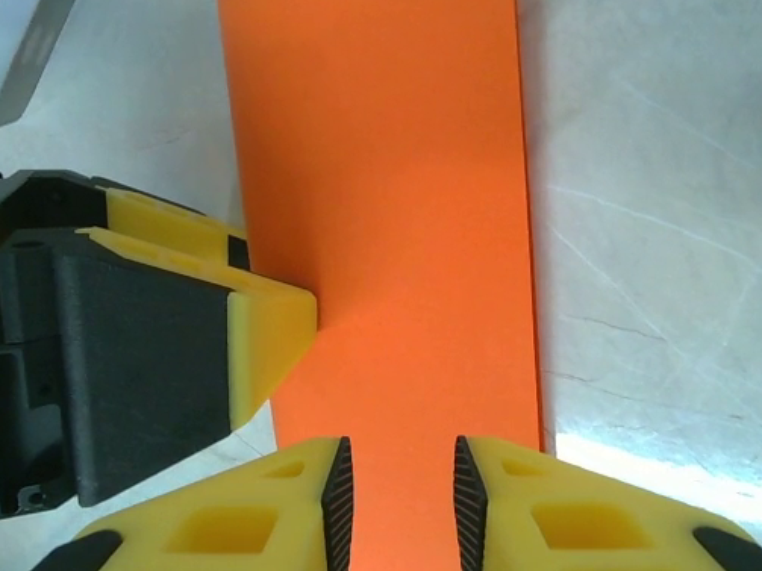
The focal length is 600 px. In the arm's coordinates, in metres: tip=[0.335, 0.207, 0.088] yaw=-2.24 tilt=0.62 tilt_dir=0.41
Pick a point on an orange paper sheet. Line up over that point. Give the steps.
Orange paper sheet: at (371, 50)
Going straight down, the gripper lands at: (558, 330)
Gap right in the image ~ -0.049 m
Gap up in the image ~ 0.073 m
Image right, in the arm's axes = (cos(yaw), sin(yaw)) = (cos(-2.24), sin(-2.24)) = (-0.620, -0.784)
Image up, in the arm's axes = (-sin(yaw), cos(yaw)) = (0.784, -0.620)
Move = gap right * image right + gap up * image up = -0.049 * (-0.620, -0.784) + 0.073 * (0.784, -0.620) = (0.088, -0.007) m
New position = tip + move = (0.335, 0.207) + (0.088, -0.007) = (0.423, 0.200) m
Distance to move = sqrt(0.088**2 + (-0.007)**2) = 0.088 m
Lined up already (within 0.02 m)? 0.088 >= 0.02, so no
